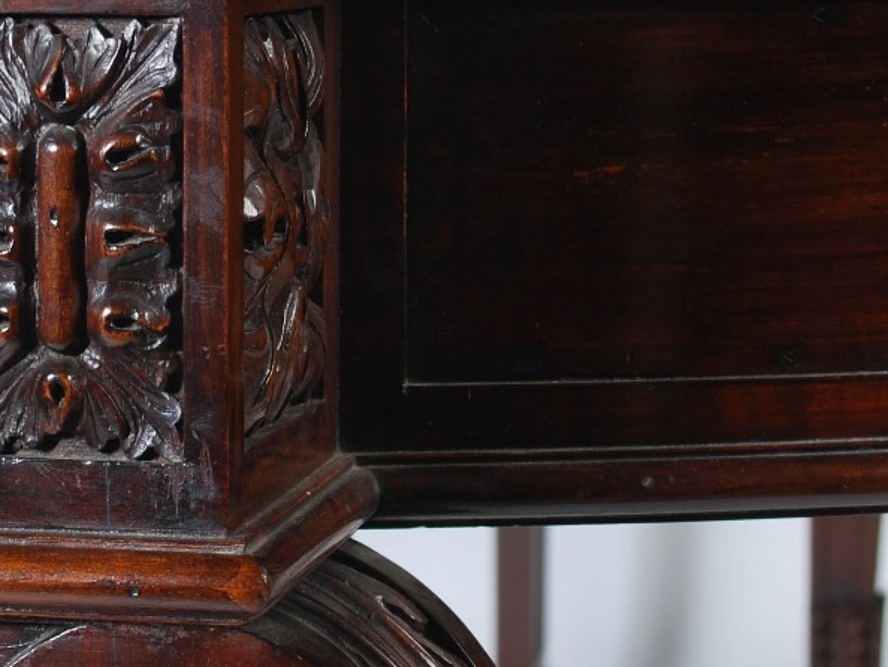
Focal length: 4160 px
Q: At what distance from the camera does the carved acanthus block at x=69, y=237 appear? In mm, please.
A: 992
